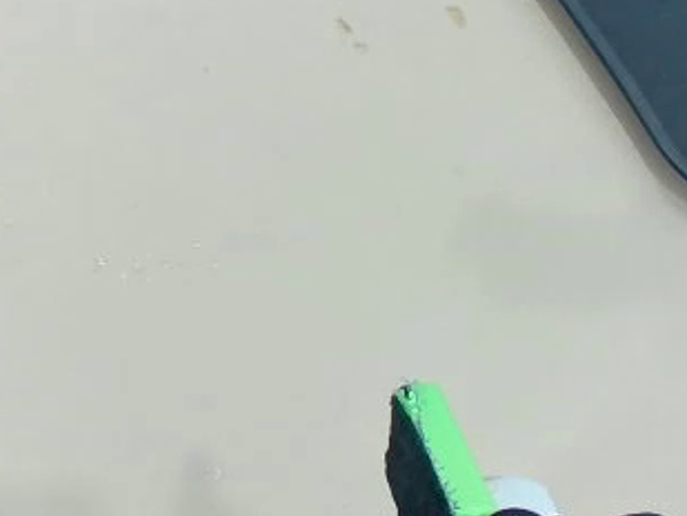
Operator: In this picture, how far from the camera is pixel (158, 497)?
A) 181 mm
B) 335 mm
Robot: B) 335 mm
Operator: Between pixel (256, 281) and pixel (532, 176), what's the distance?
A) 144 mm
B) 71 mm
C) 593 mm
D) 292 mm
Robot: A) 144 mm
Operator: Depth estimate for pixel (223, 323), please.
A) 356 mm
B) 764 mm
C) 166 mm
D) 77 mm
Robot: A) 356 mm
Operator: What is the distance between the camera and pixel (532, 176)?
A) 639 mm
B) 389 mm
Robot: B) 389 mm
